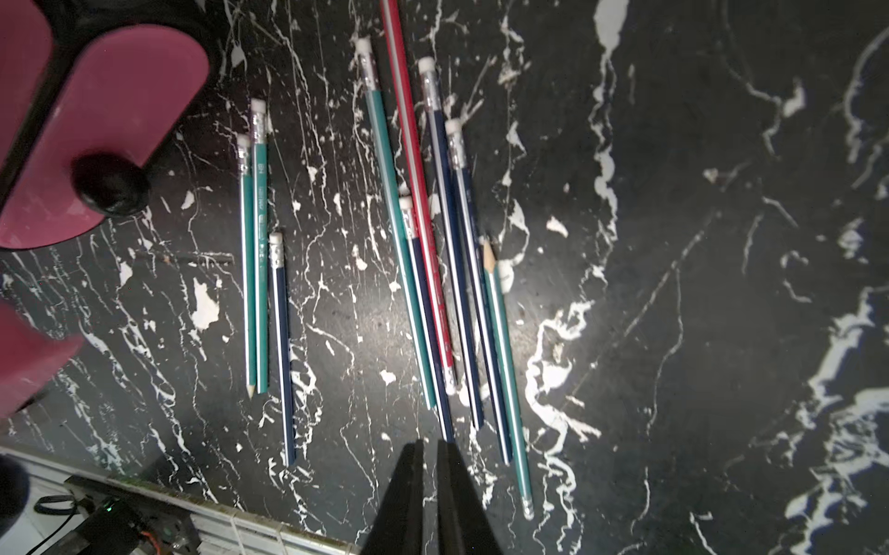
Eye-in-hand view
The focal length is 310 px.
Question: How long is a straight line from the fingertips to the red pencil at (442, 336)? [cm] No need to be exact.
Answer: ~8 centimeters.

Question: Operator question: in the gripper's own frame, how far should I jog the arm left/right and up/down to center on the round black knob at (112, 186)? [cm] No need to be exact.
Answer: Left: 17 centimeters and up: 6 centimeters.

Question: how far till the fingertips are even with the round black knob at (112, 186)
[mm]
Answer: ~103 millimeters.

